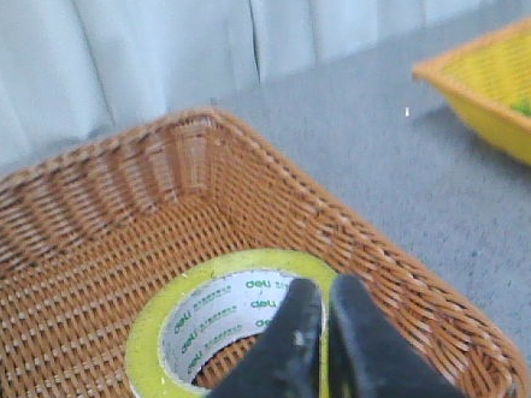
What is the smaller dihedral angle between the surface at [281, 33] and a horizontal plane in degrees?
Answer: 84
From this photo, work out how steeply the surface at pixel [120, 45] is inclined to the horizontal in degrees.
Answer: 83
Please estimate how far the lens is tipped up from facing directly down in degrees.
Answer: 55
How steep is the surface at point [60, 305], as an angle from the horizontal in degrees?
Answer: 1
